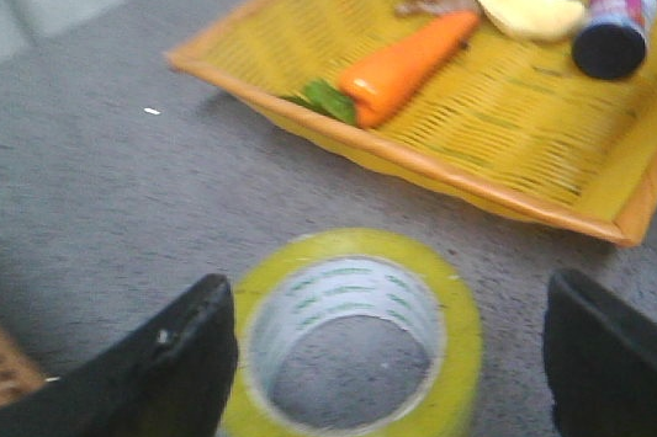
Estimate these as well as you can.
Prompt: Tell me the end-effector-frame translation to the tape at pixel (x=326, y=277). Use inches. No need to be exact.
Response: Left 1 inch, down 3 inches and forward 6 inches

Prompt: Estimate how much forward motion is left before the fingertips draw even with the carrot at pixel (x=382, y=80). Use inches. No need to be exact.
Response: 11 inches

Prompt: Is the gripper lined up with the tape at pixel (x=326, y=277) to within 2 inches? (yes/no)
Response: No

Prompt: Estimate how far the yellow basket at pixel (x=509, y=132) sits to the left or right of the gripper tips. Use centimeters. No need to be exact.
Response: Right 9 centimeters

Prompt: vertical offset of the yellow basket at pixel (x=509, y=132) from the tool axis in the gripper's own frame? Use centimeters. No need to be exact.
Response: Down 4 centimeters

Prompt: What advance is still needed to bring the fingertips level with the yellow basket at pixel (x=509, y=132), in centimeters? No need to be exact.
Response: 28 centimeters

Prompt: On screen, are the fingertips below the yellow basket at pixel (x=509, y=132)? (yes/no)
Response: Yes

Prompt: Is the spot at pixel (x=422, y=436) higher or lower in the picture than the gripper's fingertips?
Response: Lower

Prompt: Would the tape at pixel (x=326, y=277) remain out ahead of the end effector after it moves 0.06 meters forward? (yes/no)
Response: Yes

